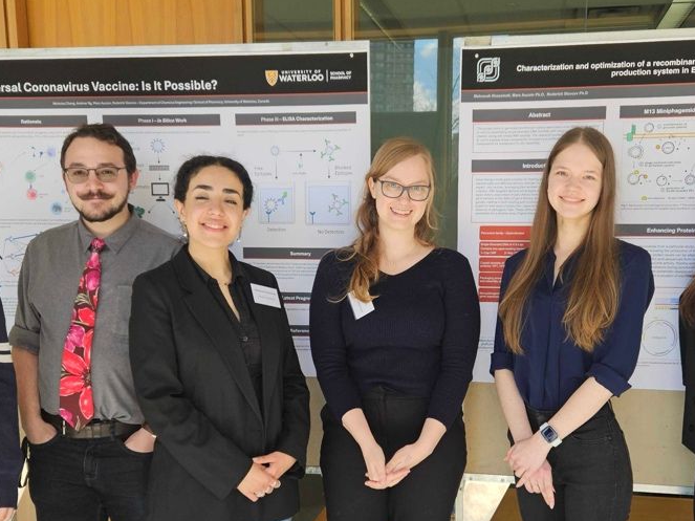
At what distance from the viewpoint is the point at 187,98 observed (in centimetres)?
294

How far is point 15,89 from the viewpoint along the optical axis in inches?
122

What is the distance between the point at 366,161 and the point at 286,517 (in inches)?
52.6

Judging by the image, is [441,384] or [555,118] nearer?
[441,384]

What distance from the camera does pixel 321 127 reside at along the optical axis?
284cm

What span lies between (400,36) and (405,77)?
358 mm

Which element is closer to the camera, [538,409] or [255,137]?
[538,409]

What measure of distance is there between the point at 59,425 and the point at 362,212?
1.20 m

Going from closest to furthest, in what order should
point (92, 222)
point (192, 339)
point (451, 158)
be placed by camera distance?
1. point (192, 339)
2. point (92, 222)
3. point (451, 158)

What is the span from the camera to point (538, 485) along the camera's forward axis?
204cm

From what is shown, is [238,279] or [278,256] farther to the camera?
[278,256]

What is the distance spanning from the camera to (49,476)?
2.40 metres

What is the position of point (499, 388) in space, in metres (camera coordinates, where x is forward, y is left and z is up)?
(2.23, -0.48, -0.40)

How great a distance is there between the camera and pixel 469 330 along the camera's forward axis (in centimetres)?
215

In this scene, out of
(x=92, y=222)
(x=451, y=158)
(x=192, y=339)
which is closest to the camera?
(x=192, y=339)

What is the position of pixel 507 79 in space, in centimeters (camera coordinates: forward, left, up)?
(264, -58, 64)

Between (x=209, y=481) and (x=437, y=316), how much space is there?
0.80 metres

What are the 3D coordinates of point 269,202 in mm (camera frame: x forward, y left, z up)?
(2888, 293, 217)

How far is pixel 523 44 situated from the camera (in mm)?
2616

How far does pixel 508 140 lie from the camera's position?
8.64 feet

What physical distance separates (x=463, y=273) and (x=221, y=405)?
81 cm

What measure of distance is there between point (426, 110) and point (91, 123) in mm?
1330

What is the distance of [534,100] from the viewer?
8.57 feet
